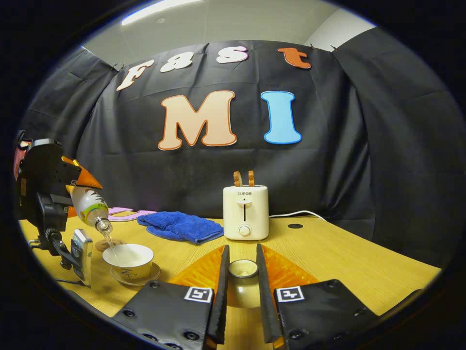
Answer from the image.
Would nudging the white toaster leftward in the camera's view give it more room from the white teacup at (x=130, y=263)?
no
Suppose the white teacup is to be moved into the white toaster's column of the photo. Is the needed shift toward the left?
no
